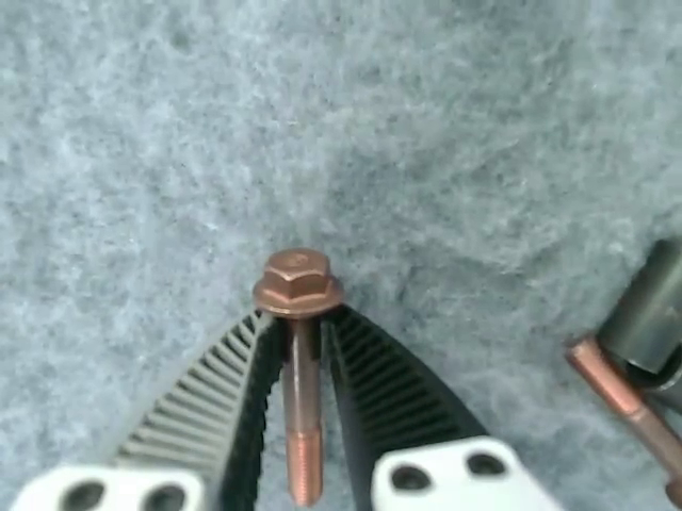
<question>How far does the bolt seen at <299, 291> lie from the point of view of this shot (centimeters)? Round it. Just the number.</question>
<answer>11</answer>
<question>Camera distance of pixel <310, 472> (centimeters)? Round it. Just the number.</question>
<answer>13</answer>
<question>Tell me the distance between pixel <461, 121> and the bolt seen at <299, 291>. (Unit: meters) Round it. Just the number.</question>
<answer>0.06</answer>
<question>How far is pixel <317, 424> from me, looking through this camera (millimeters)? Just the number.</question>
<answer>123</answer>
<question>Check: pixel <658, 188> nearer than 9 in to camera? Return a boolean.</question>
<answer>True</answer>
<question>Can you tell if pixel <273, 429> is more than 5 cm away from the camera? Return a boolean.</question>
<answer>True</answer>
